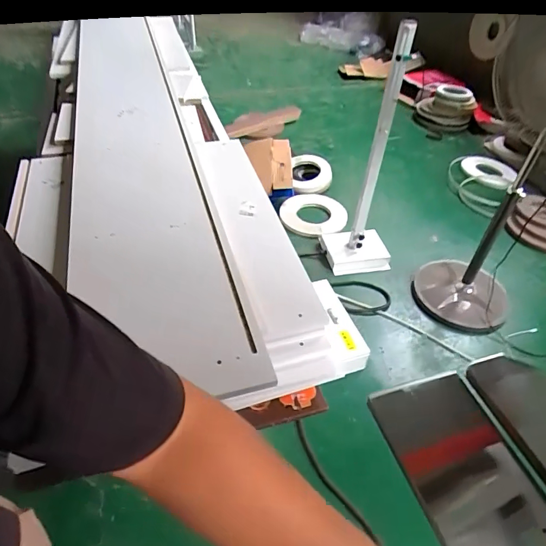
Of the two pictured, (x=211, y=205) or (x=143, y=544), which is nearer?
(x=211, y=205)

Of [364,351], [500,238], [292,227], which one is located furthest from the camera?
[292,227]

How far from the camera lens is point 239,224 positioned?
1101mm

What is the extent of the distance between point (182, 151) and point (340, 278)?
1.142 metres

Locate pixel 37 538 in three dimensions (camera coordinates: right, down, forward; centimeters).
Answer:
(-28.7, 32.4, 51.4)

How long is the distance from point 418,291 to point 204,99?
1.337m

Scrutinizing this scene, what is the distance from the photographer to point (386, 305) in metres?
1.967

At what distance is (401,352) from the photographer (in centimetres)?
180.9

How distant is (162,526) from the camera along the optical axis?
1.242 m

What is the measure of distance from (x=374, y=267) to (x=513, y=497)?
1274mm

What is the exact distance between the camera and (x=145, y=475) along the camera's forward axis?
0.314 metres

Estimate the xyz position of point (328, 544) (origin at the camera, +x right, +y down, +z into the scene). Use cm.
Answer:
(4.3, 21.4, 33.2)

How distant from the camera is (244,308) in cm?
79.6

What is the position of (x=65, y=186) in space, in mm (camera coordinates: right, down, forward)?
(-537, -223, 1092)

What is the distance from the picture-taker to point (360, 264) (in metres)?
2.165

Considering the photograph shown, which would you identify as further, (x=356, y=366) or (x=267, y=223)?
(x=356, y=366)

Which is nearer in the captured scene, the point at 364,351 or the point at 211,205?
the point at 211,205

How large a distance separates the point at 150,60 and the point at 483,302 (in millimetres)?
1826

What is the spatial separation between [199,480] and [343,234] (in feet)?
6.594

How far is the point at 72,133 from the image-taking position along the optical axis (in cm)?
121.7

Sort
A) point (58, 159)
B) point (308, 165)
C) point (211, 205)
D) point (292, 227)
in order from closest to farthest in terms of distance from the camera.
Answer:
1. point (211, 205)
2. point (58, 159)
3. point (292, 227)
4. point (308, 165)

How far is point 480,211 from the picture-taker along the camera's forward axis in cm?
254.3

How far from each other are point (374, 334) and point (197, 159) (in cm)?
113.2
